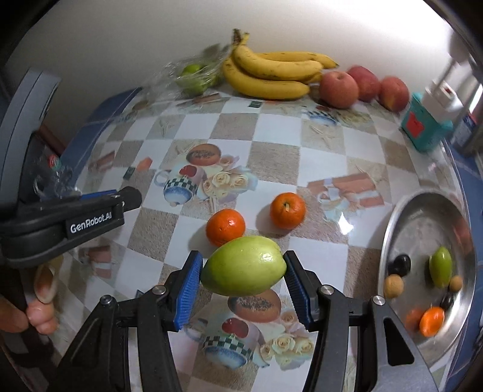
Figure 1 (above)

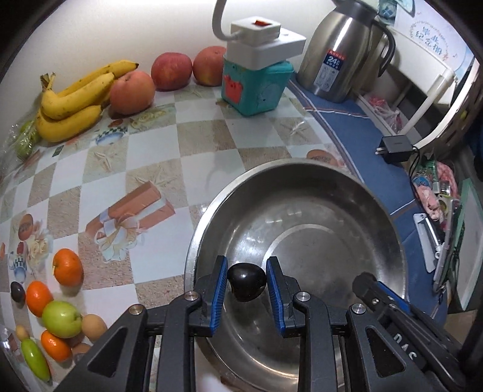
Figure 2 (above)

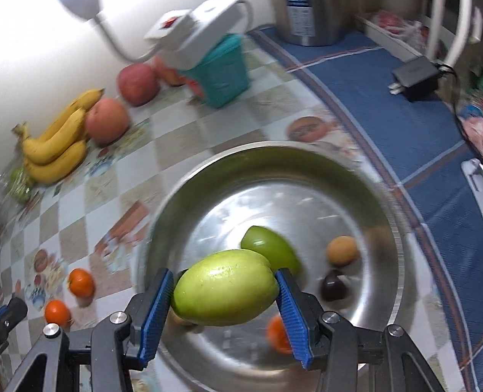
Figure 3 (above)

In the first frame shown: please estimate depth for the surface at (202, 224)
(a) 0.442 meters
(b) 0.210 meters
b
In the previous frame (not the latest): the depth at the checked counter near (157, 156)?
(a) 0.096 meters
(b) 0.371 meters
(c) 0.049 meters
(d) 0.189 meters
d
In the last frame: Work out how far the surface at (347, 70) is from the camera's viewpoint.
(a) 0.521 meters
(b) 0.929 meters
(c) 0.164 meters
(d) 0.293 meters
d
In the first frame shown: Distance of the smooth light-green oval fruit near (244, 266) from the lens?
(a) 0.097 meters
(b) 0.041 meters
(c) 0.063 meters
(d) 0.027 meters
a
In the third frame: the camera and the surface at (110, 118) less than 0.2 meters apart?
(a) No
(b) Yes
a
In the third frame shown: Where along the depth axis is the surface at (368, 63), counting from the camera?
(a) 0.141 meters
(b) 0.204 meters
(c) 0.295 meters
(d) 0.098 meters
c
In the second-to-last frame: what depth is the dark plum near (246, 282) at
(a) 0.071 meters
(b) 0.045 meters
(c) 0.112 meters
c
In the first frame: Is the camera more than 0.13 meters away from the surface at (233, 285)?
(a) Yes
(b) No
b
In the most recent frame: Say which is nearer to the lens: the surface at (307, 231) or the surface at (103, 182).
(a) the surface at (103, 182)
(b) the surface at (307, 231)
b
